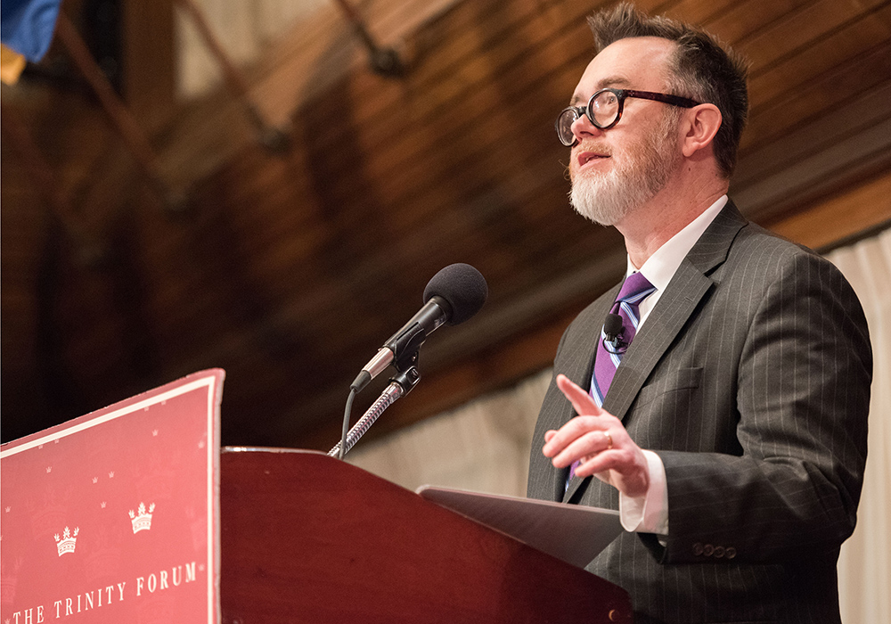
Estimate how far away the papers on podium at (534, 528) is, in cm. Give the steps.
Edge pixels: (415, 491), (620, 521)
Real span across the view ≈ 21.2 cm
Apparent span = √((620 - 415)² + (521 - 491)²) = 207 px
Focal length ≈ 3320 px
Depth = focal length · real span / apparent span = 3320 · 21.2 / 207 = 340.0 cm
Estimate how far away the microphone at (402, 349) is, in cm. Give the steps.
Edge pixels: (464, 263), (356, 393)
Real span across the view ≈ 18.5 cm
Apparent span = √((464 - 356)² + (393 - 263)²) = 169 px
Depth = focal length · real span / apparent span = 3320 · 18.5 / 169 = 363.4 cm
